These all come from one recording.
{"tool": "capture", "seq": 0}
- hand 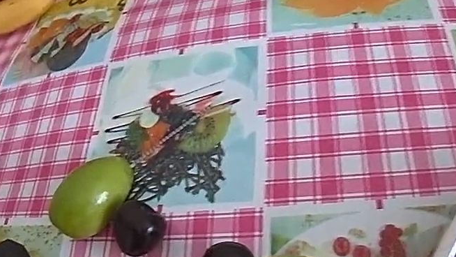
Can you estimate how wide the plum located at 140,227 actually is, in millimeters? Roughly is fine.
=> ~30 millimetres.
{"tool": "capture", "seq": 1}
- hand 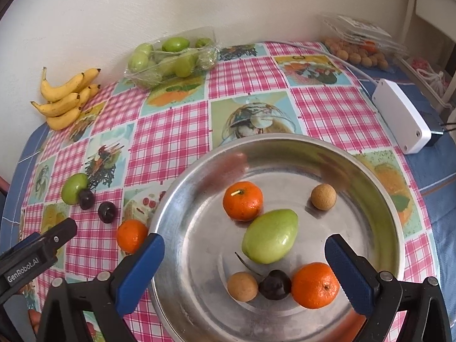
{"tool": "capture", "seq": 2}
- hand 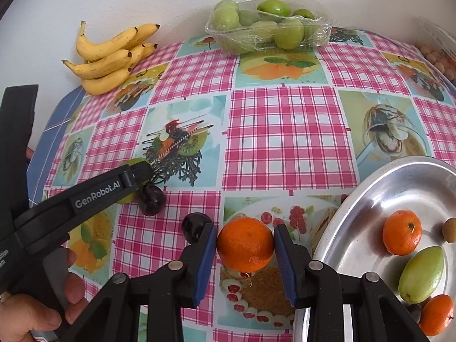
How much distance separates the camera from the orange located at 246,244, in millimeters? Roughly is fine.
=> ~113 millimetres.
